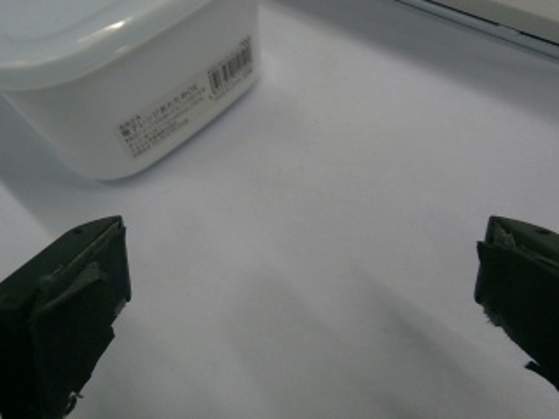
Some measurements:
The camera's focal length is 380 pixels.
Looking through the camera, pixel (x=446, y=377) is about 114mm away.
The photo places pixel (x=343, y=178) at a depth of 156mm.
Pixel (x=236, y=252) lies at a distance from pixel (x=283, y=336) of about 35mm.
